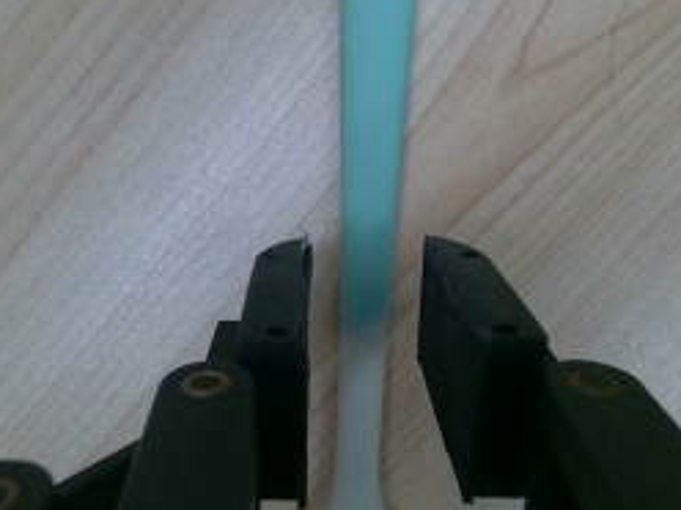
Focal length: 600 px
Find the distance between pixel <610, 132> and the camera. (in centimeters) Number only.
12.0
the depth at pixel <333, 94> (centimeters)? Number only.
12.1
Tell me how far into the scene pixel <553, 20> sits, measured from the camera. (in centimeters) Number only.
11.9
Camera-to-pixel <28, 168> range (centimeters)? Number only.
12.4
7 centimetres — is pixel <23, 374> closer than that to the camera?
No.
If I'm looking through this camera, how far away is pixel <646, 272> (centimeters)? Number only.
12.2
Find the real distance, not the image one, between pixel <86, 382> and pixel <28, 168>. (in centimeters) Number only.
4.8
